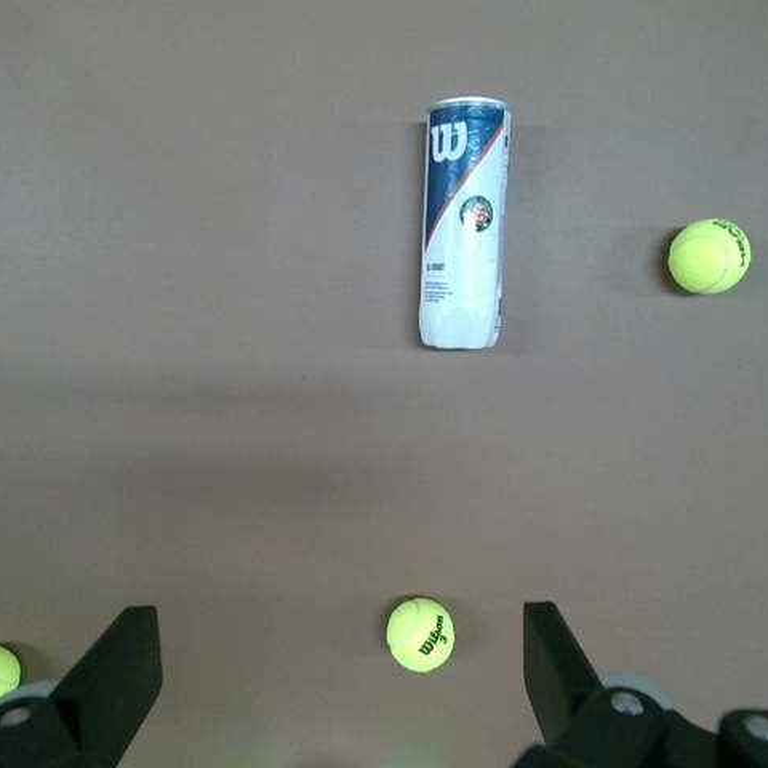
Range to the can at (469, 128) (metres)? It's roughly 0.512 m from the lens.
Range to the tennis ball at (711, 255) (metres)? It's roughly 0.537 m from the lens.
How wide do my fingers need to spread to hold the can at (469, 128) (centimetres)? About 6.7 cm, judging by the image.
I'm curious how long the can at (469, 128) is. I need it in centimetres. Estimated 20.8 cm.
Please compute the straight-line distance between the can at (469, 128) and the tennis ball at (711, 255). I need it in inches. Just about 9.4 in.
